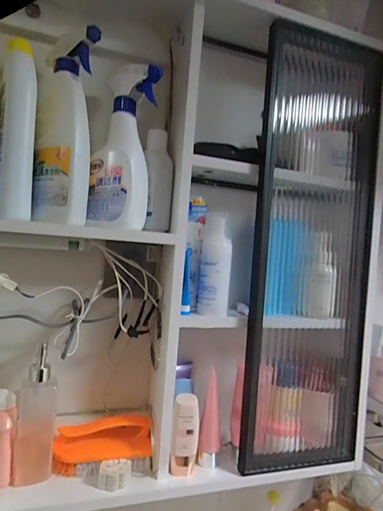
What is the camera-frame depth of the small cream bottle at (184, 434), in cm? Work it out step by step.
Edge pixels: (188, 393), (181, 476)
Real size across the view ≈ 12.0 cm
Size in the image = √((188 − 181)² + (476 − 393)²) = 83 px
Focal length ≈ 340 px
Distance from the camera = focal length × real size / size in the image = 340 × 12.0 / 83 = 49.2 cm
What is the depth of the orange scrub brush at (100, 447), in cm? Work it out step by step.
Edge pixels: (53, 449), (151, 442)
Real size across the view ≈ 13.9 cm
Size in the image = √((151 − 53)² + (449 − 442)²) = 98 px
Distance from the camera = focal length × real size / size in the image = 340 × 13.9 / 98 = 48.2 cm
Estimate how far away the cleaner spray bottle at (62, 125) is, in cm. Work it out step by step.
Edge pixels: (72, 34), (57, 224)
Real size across the view ≈ 26.5 cm
Size in the image = √((72 − 57)² + (224 − 34)²) = 191 px
Distance from the camera = focal length × real size / size in the image = 340 × 26.5 / 191 = 47.2 cm
